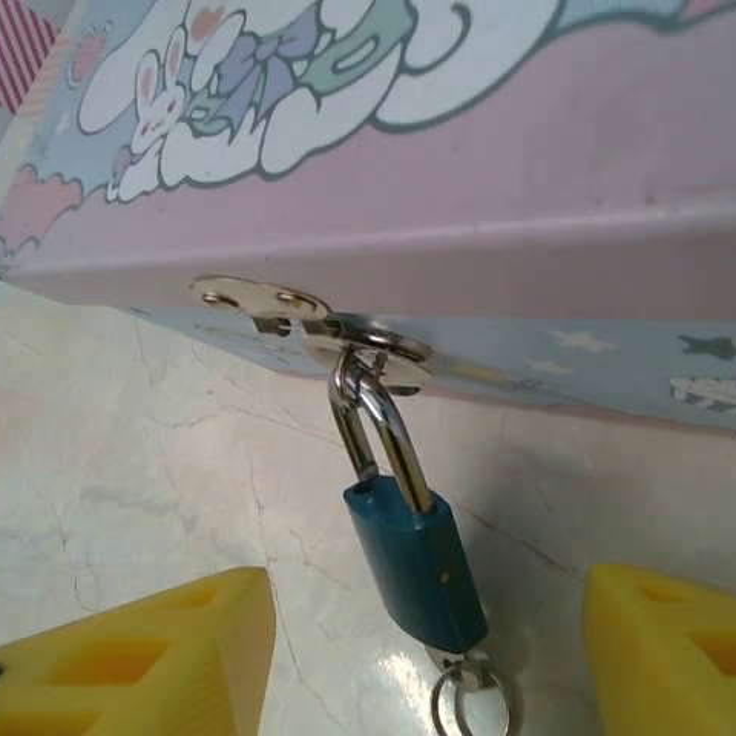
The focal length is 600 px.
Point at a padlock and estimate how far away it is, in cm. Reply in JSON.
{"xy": [402, 520], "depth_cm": 9.5}
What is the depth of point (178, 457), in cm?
19.2
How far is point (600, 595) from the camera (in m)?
0.09
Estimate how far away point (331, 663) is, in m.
0.13
